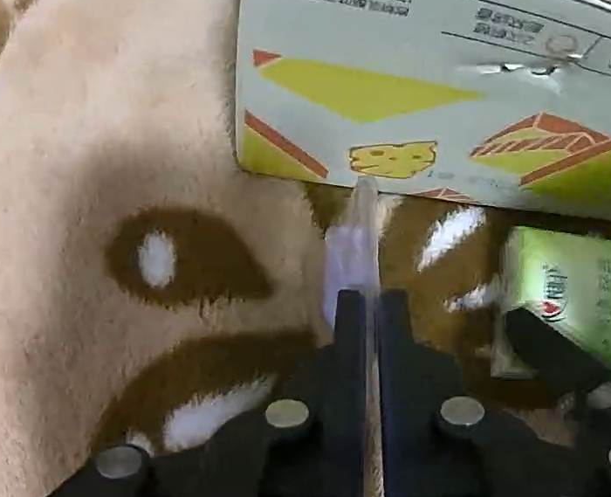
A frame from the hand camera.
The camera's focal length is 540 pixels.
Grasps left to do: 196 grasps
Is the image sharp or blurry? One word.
Blurry
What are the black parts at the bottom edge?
They are the jaws of a gripper.
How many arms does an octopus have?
An octopus has eight arms.
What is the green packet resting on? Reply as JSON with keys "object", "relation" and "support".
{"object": "green packet", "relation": "on", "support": "fuzzy blanket"}
In this picture, how far from the camera is the box seen at column 464, row 68?
Somewhere near 0.121 m.
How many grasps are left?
There are 196 grasps left to do.
What's farther from the viewpoint: point column 105, row 29 or point column 561, row 33?
Point column 105, row 29, I'd say.
